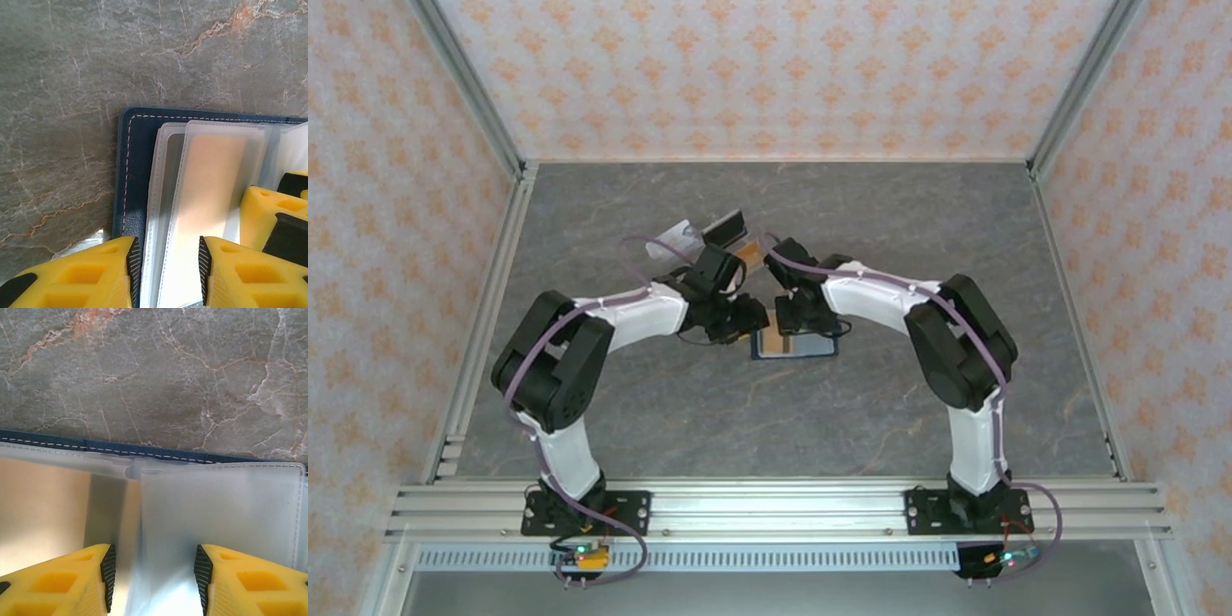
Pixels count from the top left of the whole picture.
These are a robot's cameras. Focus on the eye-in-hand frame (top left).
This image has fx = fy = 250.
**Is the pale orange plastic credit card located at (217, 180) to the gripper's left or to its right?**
Right

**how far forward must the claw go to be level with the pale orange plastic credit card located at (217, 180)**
32 mm

